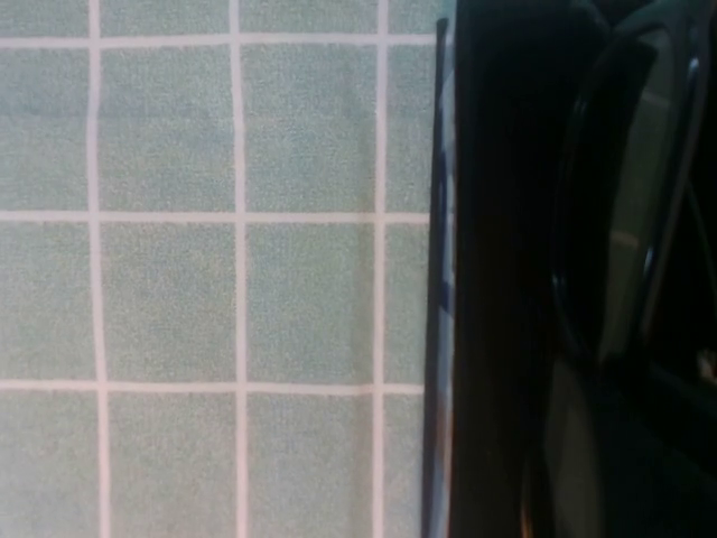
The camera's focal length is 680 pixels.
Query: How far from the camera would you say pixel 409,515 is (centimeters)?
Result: 21.9 centimeters
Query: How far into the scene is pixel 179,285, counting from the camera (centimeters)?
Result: 21.9 centimeters
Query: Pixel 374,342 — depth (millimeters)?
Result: 221 millimeters
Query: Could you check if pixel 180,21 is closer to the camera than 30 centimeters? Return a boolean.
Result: true
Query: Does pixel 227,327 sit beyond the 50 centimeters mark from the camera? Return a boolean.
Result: false
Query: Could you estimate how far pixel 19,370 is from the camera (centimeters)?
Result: 22.1 centimeters
